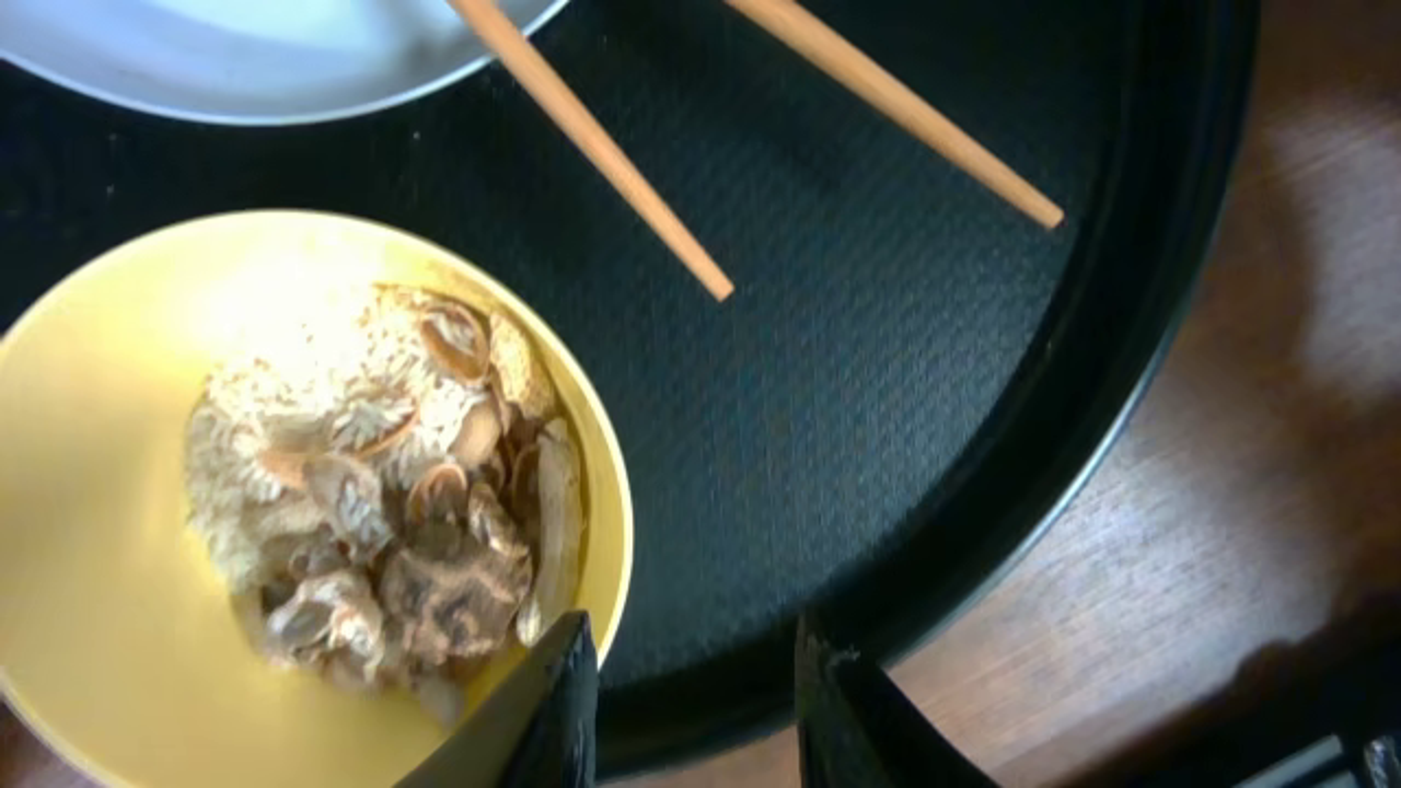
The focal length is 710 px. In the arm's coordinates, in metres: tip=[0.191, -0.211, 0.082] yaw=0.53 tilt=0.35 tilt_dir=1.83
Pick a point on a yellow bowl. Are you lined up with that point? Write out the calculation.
Yellow bowl: pixel (139, 681)
Where the gripper would land: (664, 484)
Offset right in the picture ≈ -0.111 m
Offset up in the picture ≈ -0.033 m
Picture right, in the arm's axes = (cos(yaw), sin(yaw)) = (cos(0.53), sin(0.53)) = (0.863, 0.506)
Picture up, in the arm's axes = (-sin(yaw), cos(yaw)) = (-0.506, 0.863)
Move = offset right × picture right + offset up × picture up = -0.111 × (0.863, 0.506) + (-0.033) × (-0.506, 0.863) = (-0.079, -0.085) m
Target = tip + move = (0.191, -0.211) + (-0.079, -0.085) = (0.112, -0.296) m
Distance to move = √((-0.079)² + (-0.085)²) = 0.116 m
Lined up (within 0.02 m)? 0.116 ≥ 0.02, so no
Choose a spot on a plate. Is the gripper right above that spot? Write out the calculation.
Plate: pixel (215, 62)
Where the gripper would land: (664, 484)
Offset right in the picture ≈ -0.101 m
Offset up in the picture ≈ 0.099 m
Picture right, in the arm's axes = (cos(yaw), sin(yaw)) = (cos(0.53), sin(0.53)) = (0.863, 0.506)
Picture up, in the arm's axes = (-sin(yaw), cos(yaw)) = (-0.506, 0.863)
Move = offset right × picture right + offset up × picture up = -0.101 × (0.863, 0.506) + 0.099 × (-0.506, 0.863) = (-0.137, 0.034) m
Target = tip + move = (0.191, -0.211) + (-0.137, 0.034) = (0.054, -0.177) m
Distance to move = √((-0.137)² + 0.034²) = 0.141 m
Lined up (within 0.02 m)? 0.141 ≥ 0.02, so no
